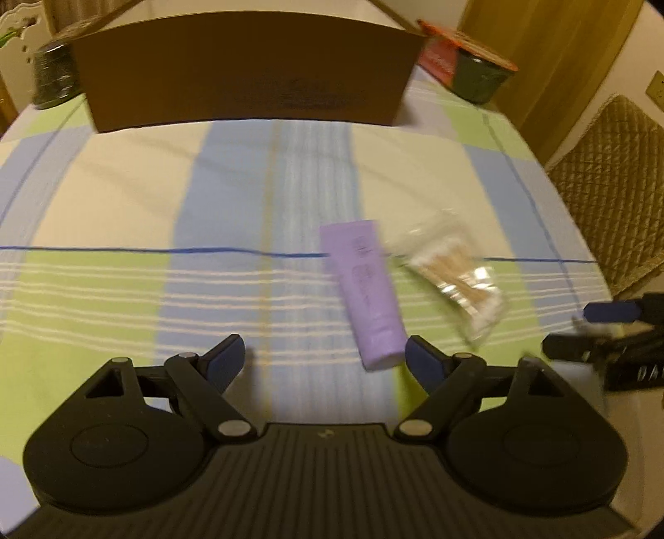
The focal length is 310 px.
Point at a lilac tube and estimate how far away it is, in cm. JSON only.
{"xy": [360, 298], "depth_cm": 17.9}
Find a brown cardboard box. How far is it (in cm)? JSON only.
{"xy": [222, 64], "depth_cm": 21.9}
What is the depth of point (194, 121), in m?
0.267
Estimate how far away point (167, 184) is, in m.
0.221
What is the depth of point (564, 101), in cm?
55.5
